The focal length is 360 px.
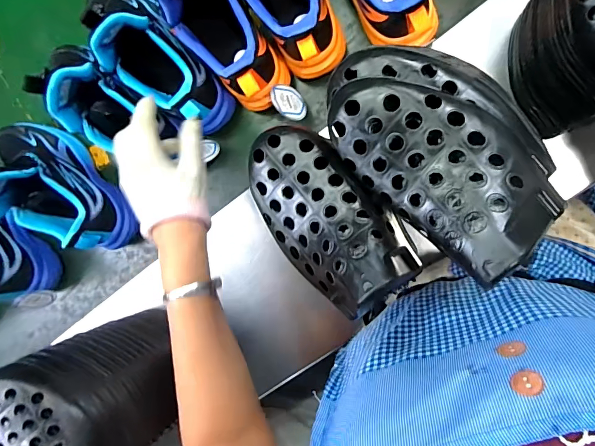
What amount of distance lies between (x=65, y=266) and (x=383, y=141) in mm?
564

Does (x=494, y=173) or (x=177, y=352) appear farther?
(x=177, y=352)

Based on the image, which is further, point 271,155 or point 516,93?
point 516,93

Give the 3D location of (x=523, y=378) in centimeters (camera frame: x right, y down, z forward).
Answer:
(12.7, 8.7, 19.3)

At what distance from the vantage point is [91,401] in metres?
0.37

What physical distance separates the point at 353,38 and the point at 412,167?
32.0cm

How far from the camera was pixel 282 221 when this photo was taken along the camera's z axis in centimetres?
26.2

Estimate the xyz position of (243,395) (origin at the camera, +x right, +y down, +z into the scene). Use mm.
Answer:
(-53, 173, 374)

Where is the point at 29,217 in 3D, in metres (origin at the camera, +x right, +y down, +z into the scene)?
(-0.327, -0.007, 0.481)

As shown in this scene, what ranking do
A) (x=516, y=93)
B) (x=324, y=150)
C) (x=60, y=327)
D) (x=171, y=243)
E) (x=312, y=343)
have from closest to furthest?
(x=324, y=150) → (x=171, y=243) → (x=516, y=93) → (x=312, y=343) → (x=60, y=327)

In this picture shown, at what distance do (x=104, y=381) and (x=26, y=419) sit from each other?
6.2cm

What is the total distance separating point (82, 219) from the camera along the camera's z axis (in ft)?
1.54

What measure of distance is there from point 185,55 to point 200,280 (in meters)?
0.26

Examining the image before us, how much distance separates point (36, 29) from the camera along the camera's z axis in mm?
551

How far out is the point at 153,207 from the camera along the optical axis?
348 millimetres

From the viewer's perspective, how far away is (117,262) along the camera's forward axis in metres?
0.56

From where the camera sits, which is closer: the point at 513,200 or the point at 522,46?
the point at 513,200

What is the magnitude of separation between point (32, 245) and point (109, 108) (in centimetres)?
25.7

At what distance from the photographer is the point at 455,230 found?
18.8cm

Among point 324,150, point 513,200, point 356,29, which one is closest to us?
point 513,200

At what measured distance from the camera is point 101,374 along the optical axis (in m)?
0.39

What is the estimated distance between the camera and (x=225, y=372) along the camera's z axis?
37.0 cm

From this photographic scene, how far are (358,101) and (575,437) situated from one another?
0.688ft
